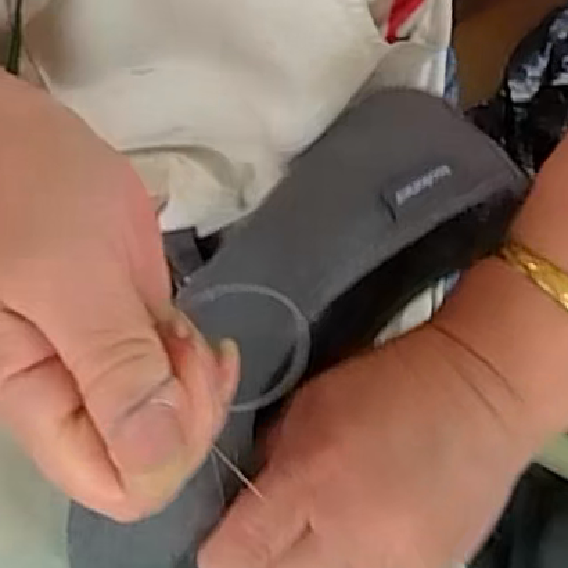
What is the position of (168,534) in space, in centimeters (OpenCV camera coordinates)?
(-4.2, 9.0, 30.3)

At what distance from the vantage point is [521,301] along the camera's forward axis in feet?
0.970

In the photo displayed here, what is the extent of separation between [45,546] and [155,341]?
0.228m

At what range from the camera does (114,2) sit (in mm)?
256

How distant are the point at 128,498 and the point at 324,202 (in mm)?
156

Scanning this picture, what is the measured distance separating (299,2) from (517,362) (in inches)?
5.57

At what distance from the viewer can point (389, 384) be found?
0.294 meters

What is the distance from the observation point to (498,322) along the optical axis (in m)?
0.298

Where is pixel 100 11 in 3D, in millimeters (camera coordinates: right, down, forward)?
(-59, -87, 261)

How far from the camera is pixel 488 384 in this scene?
0.295m

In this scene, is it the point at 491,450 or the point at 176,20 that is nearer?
the point at 176,20

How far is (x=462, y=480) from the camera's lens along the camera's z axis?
11.41 inches

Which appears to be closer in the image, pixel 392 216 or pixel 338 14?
pixel 338 14

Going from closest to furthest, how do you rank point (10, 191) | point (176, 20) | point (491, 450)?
point (10, 191) < point (176, 20) < point (491, 450)

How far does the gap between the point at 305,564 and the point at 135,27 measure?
184 millimetres

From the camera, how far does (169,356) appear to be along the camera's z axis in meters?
0.201

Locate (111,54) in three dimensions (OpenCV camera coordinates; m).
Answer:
(-0.060, -0.080, 0.283)

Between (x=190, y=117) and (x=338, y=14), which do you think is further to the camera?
(x=190, y=117)

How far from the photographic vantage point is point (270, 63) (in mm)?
283

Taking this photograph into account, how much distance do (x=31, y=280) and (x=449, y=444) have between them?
0.161 m

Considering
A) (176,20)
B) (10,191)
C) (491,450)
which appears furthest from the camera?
(491,450)

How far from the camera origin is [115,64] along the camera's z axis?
289 mm

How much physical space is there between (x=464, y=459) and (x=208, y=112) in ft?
0.516
